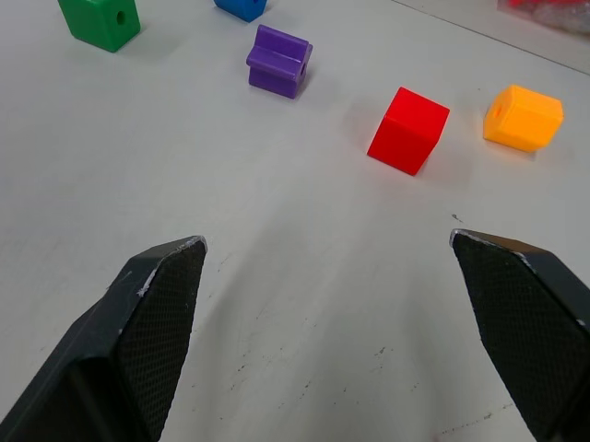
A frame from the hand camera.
1. Let me know the depth of the surface at column 241, row 145. A rough figure will do.
Approximately 198 millimeters
2. What's the depth of the red block at column 407, row 130 in this frame? A rough figure will do.
Approximately 183 millimeters
3. How far from the camera would you say the surface at column 295, row 225 is? A rough figure will do.
Approximately 174 millimeters
4. Estimate the real-world distance between the red block at column 407, row 130 and the surface at column 241, row 145. A rough figure will do.
Approximately 89 millimeters
